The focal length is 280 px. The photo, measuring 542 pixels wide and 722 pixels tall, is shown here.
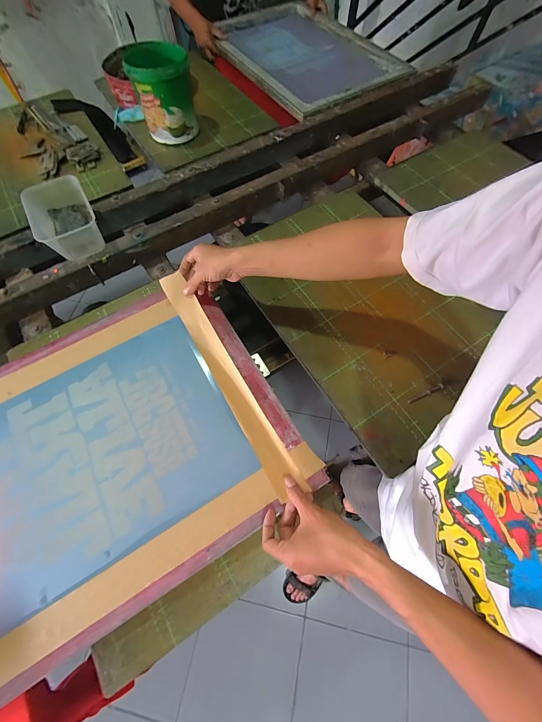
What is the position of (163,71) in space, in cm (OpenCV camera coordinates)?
(-25.9, -69.9, 67.0)

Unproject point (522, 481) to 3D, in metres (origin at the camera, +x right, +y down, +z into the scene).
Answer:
(0.201, 0.097, 0.222)

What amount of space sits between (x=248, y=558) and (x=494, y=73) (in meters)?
2.07

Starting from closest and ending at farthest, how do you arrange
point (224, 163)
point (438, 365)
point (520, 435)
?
point (520, 435), point (438, 365), point (224, 163)

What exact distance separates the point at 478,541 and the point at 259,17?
1693 mm

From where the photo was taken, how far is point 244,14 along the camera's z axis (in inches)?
41.23

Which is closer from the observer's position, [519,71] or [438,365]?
[438,365]

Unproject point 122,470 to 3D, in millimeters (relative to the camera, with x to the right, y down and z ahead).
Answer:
(-234, 172, 438)

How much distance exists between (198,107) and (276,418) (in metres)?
1.01

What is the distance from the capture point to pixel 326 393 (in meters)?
0.52

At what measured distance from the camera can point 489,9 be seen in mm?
1195

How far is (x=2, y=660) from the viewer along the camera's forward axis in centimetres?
35.4

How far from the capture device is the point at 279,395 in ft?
4.80

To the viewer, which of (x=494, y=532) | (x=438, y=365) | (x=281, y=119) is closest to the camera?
(x=494, y=532)

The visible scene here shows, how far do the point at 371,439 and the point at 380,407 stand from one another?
0.201 feet

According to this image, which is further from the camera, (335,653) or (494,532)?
(335,653)

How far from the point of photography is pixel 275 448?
44.1cm

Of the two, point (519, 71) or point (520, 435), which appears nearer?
point (520, 435)

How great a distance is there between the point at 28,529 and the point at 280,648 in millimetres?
1325

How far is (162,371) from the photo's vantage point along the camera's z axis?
50.1cm

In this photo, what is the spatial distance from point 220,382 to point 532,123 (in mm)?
1787

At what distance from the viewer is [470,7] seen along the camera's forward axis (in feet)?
4.01

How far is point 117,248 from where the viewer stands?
2.013 ft
